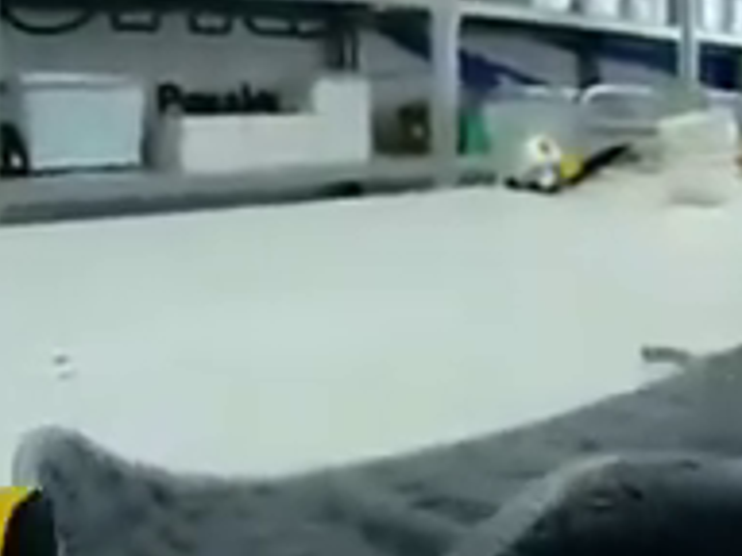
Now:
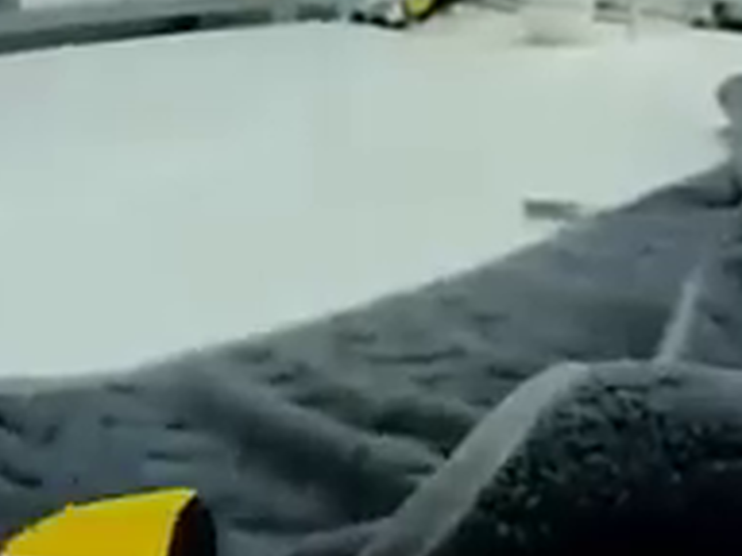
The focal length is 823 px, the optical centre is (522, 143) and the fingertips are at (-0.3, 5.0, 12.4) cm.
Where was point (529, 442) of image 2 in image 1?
[557, 502]
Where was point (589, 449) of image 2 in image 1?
[605, 509]
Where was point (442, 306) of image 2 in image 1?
[554, 435]
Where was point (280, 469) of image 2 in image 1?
[389, 550]
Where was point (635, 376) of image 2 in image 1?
[659, 460]
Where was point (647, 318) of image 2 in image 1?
[735, 442]
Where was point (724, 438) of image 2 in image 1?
[725, 508]
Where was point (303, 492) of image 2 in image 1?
out of view
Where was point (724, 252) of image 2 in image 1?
out of view
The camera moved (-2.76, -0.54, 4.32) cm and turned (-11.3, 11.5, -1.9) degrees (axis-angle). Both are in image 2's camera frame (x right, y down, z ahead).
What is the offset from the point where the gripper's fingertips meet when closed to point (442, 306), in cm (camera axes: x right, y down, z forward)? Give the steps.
Same point in image 1: (554, 435)
Lens distortion: small
Without the rotation = (554, 435) rotated by (11.3, -11.5, 1.9) degrees = (383, 262)
Parallax in x = 383 − 442 = -59 px
Pixels from centre = 383 − 522 = -139 px
Depth = (focal length × move right − pixels from centre × move ahead) ÷ parallax = (823 × (-2.76) − (-139) × 4.32) ÷ (-59) = (-2271.48 − (-600.48)) ÷ (-59) = -1671 ÷ (-59) = 28.3 cm
Right of the camera = (x − centre x) × depth ÷ focal length = (442 − 522) × 28.3 ÷ 823 = -2.8 cm
Down from the camera = (y − centre y) × depth ÷ focal length = (306 − 143) × 28.3 ÷ 823 = 5.6 cm
Offset = (right, down, depth) − fingertips = (-2.8, 5.6, 28.3) − (-0.3, 5.0, 12.4) = (-2.5, 0.6, 15.9) cm
Between the fingers? no
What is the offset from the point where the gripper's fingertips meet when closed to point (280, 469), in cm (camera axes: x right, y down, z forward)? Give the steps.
Same point in image 1: (389, 550)
Lens distortion: too large to triangulate
Estimated depth ≈ 18.8 cm
Right of the camera ≈ -6.1 cm
Down from the camera ≈ 8.2 cm
Offset = (right, down, depth) − fingertips = (-6.1, 8.2, 18.8) − (-0.3, 5.0, 12.4) = (-5.8, 3.2, 6.4) cm
Between the fingers? no
